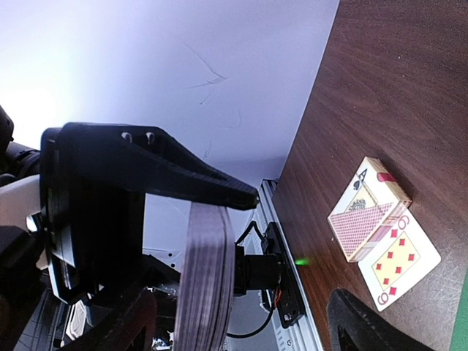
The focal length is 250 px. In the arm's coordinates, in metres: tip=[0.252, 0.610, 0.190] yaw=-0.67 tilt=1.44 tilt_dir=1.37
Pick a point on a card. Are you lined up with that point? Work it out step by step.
Card: pixel (405, 255)
Going straight down, the gripper lands at: (241, 306)
Error right in the picture ≈ -0.039 m (as if seen from straight overhead; perspective puts the point's pixel right of the landing spot)
Error up in the picture ≈ 0.038 m
Picture right, in the arm's axes = (cos(yaw), sin(yaw)) = (cos(-0.67), sin(-0.67)) = (0.784, -0.621)
Picture up, in the arm's axes = (-sin(yaw), cos(yaw)) = (0.621, 0.784)
Move = error right × picture right + error up × picture up = -0.039 × (0.784, -0.621) + 0.038 × (0.621, 0.784) = (-0.007, 0.054) m
Target = tip + move = (0.252, 0.610) + (-0.007, 0.054) = (0.245, 0.664) m
Length of the move = √((-0.007)² + 0.054²) = 0.054 m
Lined up (within 0.02 m)? 0.054 ≥ 0.02, so no
